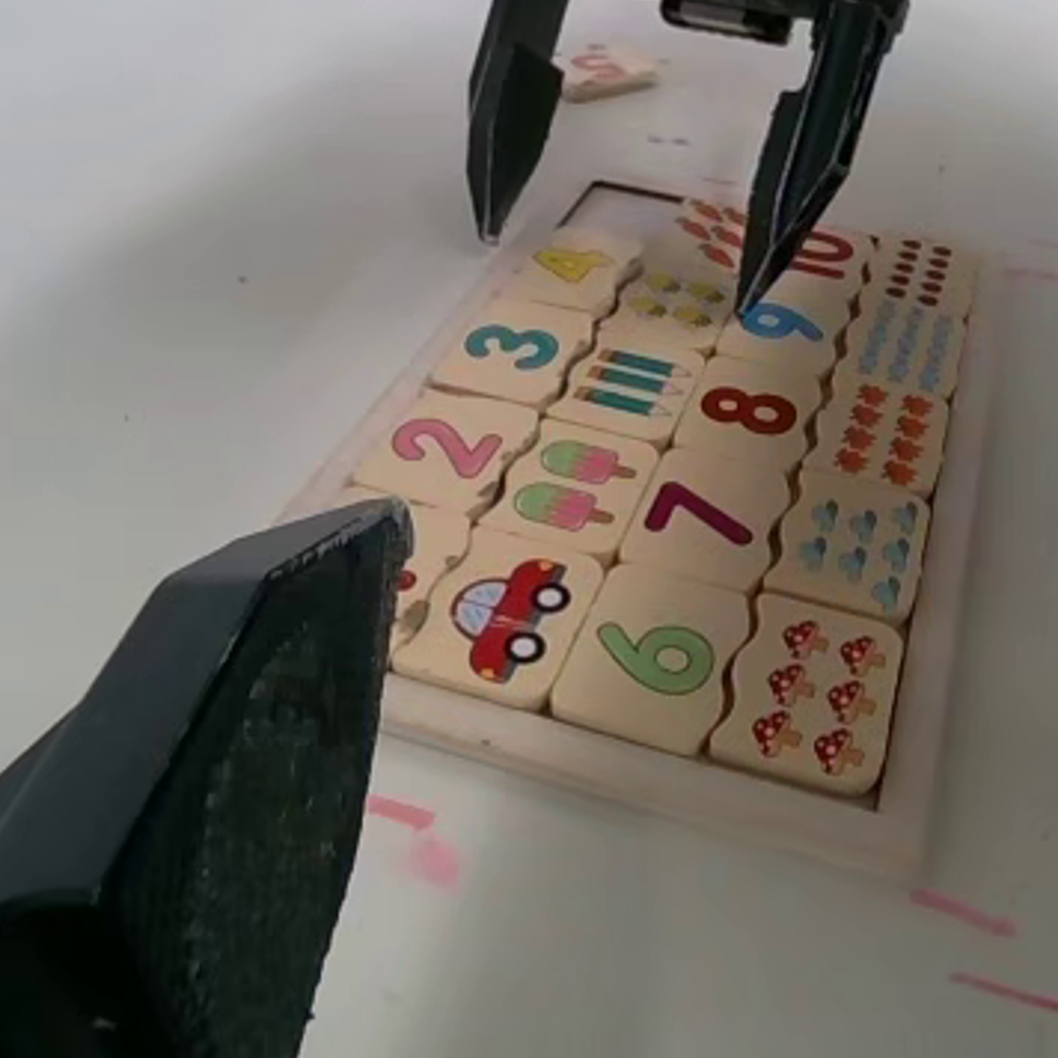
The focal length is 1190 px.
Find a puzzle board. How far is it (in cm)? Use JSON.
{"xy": [690, 619], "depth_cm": 21.5}
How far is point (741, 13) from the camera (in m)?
0.299
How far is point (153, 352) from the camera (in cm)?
26.8
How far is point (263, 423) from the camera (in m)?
0.252
